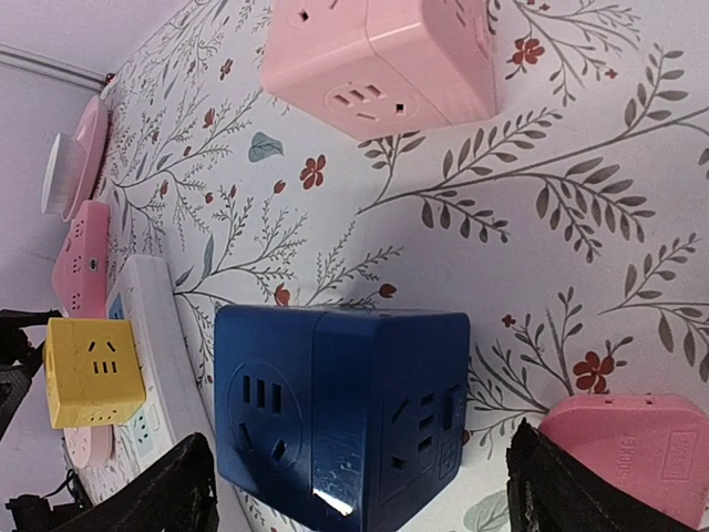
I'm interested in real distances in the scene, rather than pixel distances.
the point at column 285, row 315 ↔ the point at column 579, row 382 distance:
9 centimetres
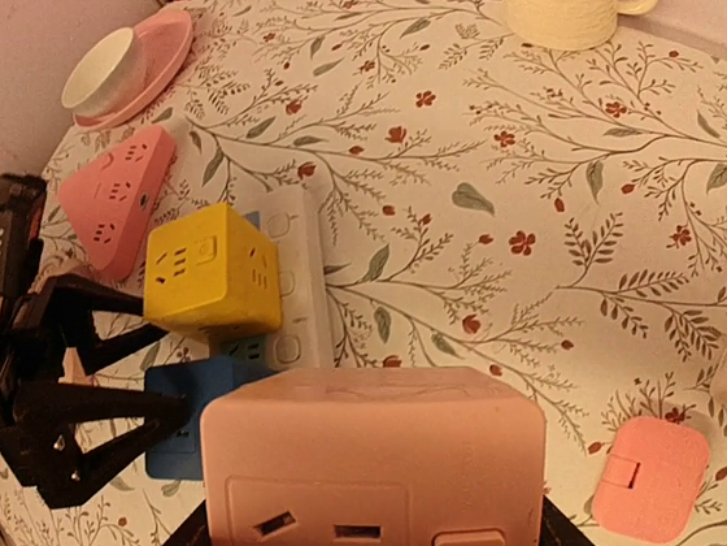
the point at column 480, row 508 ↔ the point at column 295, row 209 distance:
25 centimetres
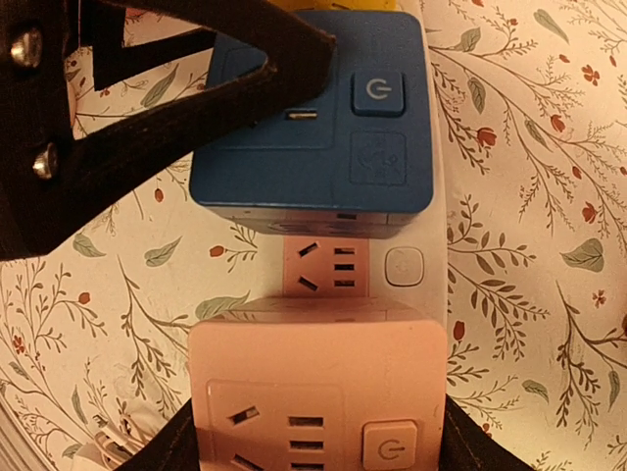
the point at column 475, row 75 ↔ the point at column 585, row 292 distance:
14 centimetres
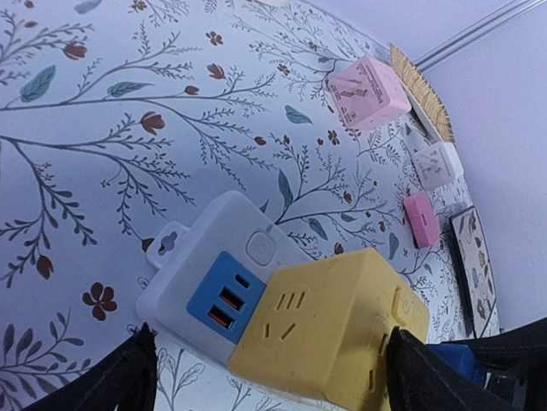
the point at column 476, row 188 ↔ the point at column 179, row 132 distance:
70 centimetres
